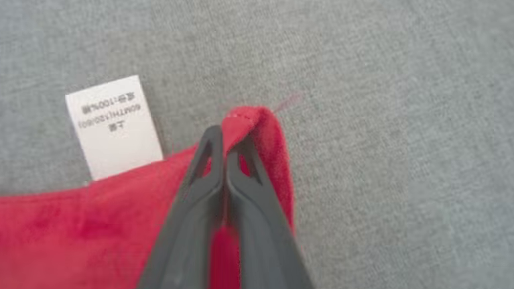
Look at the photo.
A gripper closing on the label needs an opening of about 1.2 in.
